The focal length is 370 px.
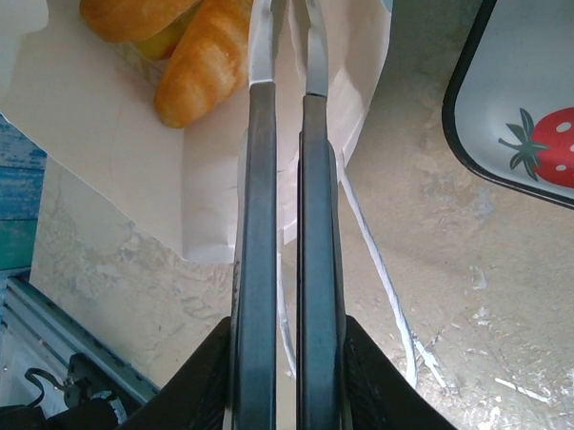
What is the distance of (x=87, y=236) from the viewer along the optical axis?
1.486 feet

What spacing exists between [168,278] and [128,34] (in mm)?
231

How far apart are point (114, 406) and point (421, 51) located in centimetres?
44.2

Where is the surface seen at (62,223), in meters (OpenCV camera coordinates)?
(-0.296, 0.011, 0.485)

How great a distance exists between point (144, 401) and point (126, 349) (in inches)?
2.33

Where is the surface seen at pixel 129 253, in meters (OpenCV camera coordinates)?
(-0.172, 0.042, 0.406)

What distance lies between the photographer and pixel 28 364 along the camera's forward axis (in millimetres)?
536

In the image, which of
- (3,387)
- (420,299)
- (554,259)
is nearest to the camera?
(554,259)

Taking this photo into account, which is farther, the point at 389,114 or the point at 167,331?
the point at 167,331

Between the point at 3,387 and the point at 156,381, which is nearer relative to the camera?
the point at 156,381

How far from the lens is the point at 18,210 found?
560 mm

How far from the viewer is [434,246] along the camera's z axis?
0.779 ft

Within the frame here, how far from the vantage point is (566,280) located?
201 mm

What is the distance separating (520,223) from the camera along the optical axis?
21.3 centimetres

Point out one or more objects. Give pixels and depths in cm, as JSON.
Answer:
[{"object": "tray", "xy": [530, 68], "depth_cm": 20.6}]

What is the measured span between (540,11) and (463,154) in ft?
0.283

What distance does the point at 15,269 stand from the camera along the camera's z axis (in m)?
0.580

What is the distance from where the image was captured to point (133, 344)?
403 millimetres
